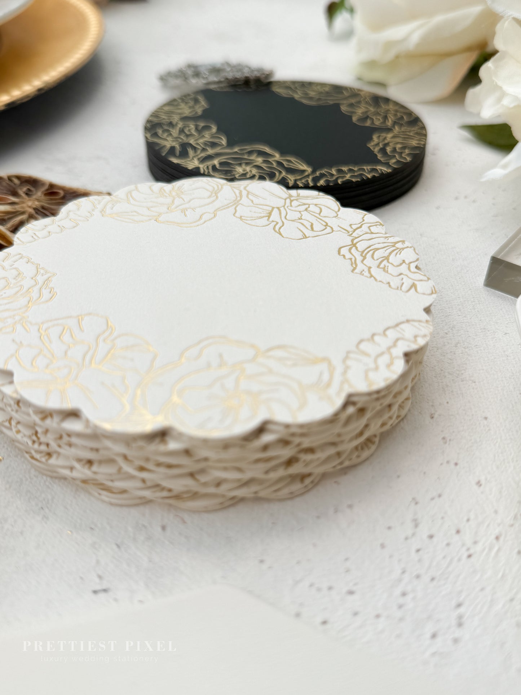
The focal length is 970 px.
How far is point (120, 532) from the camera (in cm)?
23.8
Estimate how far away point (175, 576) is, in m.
0.232
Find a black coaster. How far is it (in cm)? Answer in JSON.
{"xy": [291, 140], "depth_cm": 32.7}
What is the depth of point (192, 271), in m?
0.255
